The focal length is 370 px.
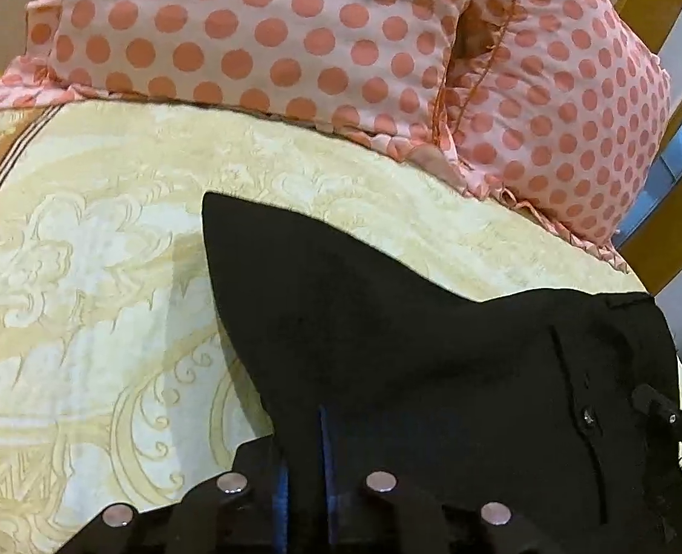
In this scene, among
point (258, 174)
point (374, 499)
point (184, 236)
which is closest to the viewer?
point (374, 499)

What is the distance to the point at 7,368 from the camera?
0.339 ft

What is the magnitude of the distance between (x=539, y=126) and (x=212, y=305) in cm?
42.4

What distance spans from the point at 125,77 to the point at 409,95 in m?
0.273

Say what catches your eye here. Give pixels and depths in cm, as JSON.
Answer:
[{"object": "yellow patterned bedspread", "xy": [66, 317], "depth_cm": 13.1}]

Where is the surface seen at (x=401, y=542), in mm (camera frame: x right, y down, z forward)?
(13, 50, 58)

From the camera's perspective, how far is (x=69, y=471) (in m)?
0.092

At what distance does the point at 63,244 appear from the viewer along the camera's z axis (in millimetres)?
154

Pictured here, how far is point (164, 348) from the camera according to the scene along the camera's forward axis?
14.3cm

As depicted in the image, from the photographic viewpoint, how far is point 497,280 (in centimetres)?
29.2

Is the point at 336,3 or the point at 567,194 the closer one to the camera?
the point at 336,3

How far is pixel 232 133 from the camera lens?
28.1 cm

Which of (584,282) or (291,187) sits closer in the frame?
(291,187)

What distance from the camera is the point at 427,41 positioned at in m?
0.323

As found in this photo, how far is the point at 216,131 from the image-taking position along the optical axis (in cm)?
27.6

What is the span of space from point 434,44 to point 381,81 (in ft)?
0.274

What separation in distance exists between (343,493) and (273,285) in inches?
3.00

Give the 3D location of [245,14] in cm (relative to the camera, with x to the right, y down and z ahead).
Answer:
(-7.4, -22.8, 25.3)
